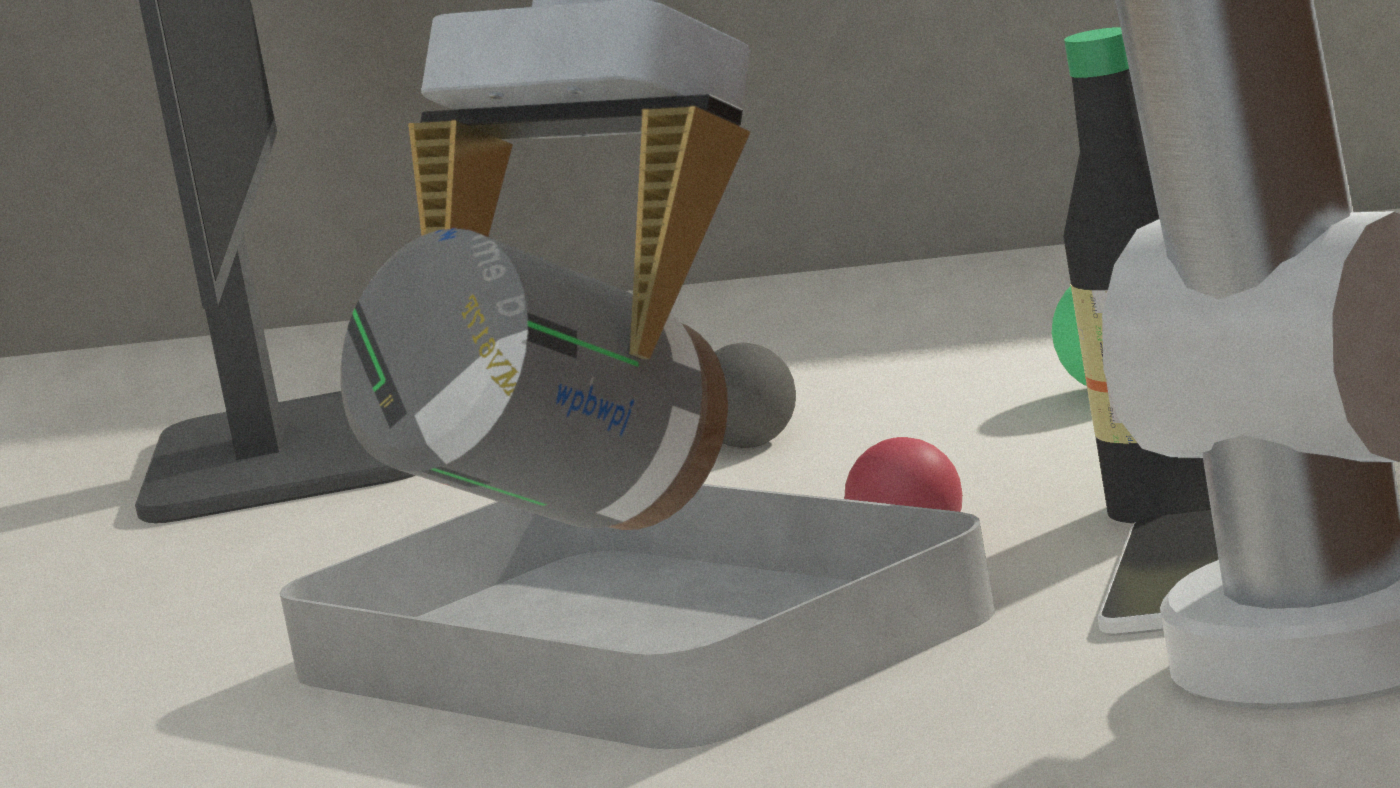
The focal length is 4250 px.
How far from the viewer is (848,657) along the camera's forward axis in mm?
1853

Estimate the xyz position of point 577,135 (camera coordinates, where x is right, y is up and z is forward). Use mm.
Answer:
(-41, 88, 1440)

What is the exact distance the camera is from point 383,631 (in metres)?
1.942

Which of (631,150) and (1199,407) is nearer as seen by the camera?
(1199,407)

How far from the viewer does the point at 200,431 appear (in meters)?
2.534

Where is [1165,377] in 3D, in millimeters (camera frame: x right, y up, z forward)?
(189, 7, 1722)

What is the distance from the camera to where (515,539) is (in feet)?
6.932

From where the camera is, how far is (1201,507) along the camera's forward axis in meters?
2.017

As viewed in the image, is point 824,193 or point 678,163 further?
point 824,193

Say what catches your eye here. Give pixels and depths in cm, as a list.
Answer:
- tray [642,607]: 202.1 cm
- jar [528,385]: 132.7 cm

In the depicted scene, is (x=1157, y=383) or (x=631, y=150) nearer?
(x=1157, y=383)

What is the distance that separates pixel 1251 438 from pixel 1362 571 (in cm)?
7.2

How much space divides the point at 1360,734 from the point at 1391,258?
19.2 cm

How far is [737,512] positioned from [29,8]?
96.9 cm

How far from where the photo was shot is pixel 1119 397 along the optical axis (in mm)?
1742

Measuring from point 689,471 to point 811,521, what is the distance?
24.26 inches

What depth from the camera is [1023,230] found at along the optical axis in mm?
2673

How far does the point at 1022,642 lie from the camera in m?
1.870
